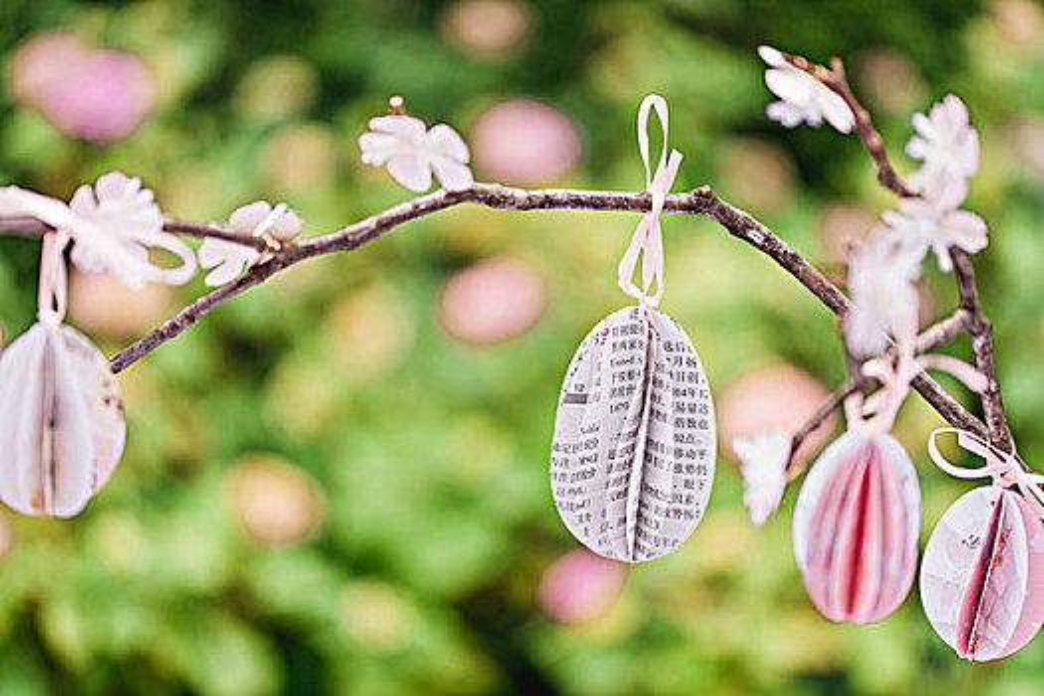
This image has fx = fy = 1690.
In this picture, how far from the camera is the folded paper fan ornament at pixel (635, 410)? About 43.3 cm.
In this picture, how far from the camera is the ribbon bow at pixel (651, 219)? About 42.4 cm.
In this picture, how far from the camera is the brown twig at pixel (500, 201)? About 42.5 cm.
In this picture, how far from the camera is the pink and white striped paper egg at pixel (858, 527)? About 41.7 cm.
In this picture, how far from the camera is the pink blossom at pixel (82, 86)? About 97.4 cm.
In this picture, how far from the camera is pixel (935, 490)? About 95.5 cm.
